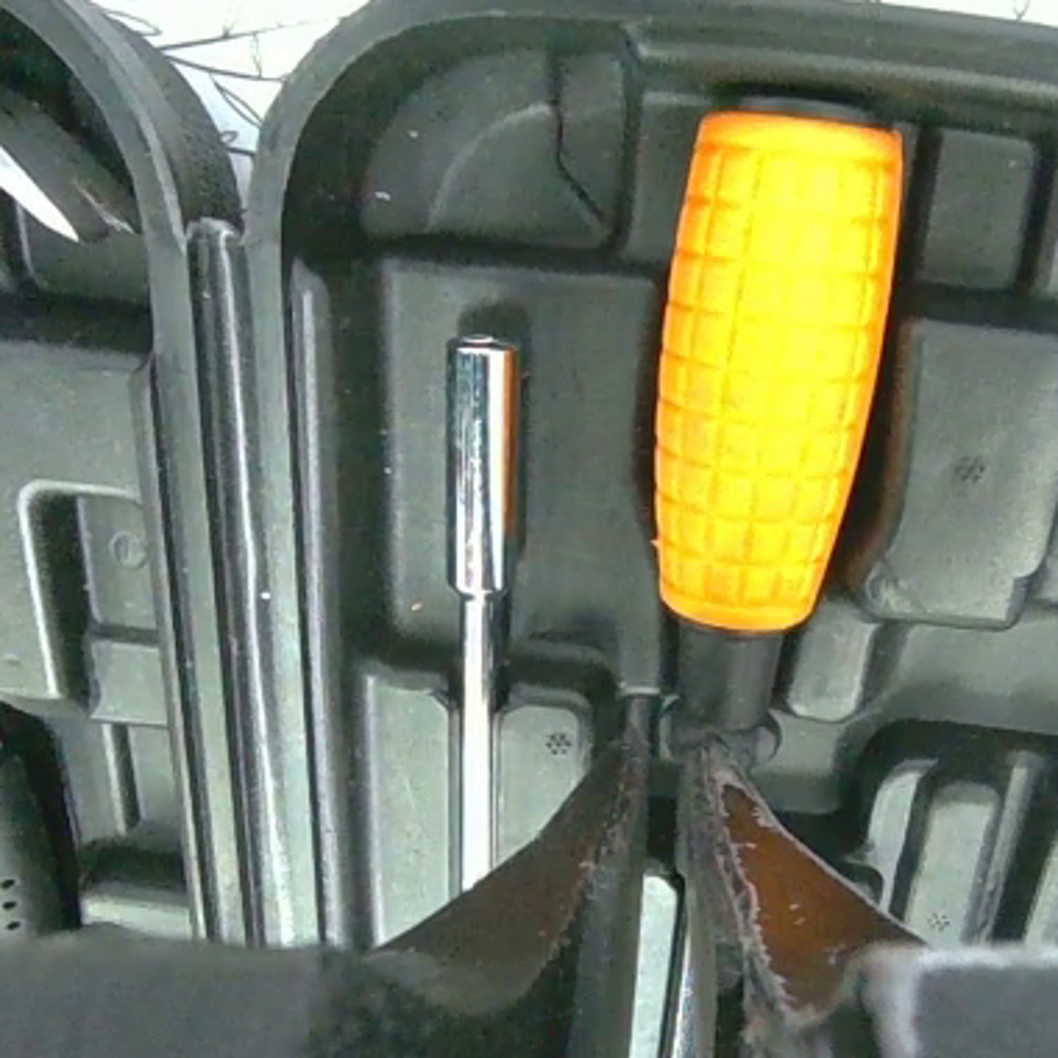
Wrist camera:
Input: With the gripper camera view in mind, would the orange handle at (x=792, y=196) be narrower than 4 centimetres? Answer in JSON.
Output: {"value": true}
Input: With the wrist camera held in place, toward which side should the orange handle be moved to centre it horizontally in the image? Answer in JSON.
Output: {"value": "left"}
